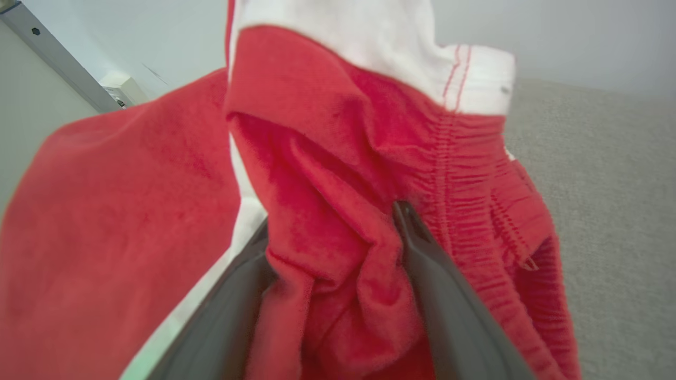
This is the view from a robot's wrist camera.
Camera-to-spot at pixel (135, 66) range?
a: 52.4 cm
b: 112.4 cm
a: 52.4 cm
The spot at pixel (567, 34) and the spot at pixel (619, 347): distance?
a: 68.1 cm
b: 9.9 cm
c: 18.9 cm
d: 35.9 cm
d: 35.9 cm
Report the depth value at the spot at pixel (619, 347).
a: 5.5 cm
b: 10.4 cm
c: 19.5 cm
b: 10.4 cm
